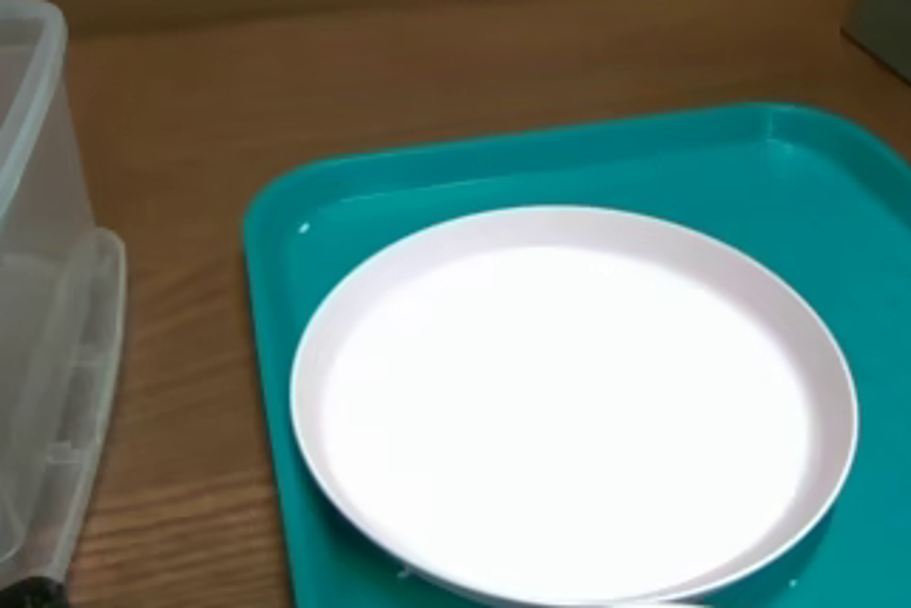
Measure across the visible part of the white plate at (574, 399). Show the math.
Actual size: about 18.1 cm
Edges: (293, 410), (855, 410)
Apparent size = 855 - 293 = 562 px
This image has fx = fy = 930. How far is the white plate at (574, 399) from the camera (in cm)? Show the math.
Distance = focal length * actual size / apparent size = 930 * 18.1 / 562 = 30.0 cm
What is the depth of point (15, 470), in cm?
26.1
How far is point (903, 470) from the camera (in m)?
0.307
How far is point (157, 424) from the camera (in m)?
0.314
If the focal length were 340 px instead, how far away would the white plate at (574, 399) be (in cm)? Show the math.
Distance = focal length * actual size / apparent size = 340 * 18.1 / 562 = 11.0 cm
